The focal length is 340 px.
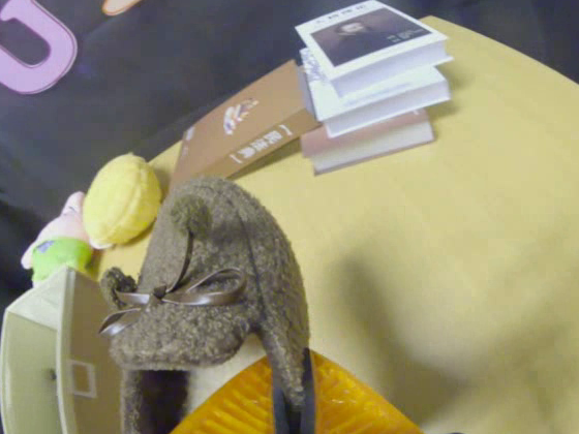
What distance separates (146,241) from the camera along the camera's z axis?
1.782 feet

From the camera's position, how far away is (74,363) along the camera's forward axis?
23.8 cm

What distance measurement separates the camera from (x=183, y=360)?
0.105m

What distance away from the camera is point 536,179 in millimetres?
305

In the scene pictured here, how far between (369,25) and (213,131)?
1.068 ft

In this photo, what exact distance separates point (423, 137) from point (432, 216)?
119 millimetres

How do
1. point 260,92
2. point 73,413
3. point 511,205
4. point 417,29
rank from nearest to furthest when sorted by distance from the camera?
point 73,413 → point 511,205 → point 417,29 → point 260,92

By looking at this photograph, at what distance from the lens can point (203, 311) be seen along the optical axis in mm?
120

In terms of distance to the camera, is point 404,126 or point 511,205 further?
point 404,126

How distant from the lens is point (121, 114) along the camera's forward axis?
30.10 inches

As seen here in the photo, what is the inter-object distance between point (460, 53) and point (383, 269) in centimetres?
43.5

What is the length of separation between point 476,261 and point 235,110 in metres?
0.451

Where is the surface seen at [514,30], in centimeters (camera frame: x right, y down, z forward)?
(61.5, -60.3, 64.1)

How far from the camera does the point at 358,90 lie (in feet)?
1.318

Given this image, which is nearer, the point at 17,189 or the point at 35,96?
the point at 35,96

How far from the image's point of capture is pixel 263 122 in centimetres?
46.3

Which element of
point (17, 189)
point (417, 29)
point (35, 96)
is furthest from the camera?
point (17, 189)

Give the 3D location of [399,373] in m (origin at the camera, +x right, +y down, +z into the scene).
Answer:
(0.103, 0.168, 0.274)

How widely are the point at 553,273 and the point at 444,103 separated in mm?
296

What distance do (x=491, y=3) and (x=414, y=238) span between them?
806 mm

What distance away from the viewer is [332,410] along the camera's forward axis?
94mm

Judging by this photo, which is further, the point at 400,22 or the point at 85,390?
the point at 400,22

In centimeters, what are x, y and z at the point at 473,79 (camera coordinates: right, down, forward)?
(27.1, -23.9, 41.4)
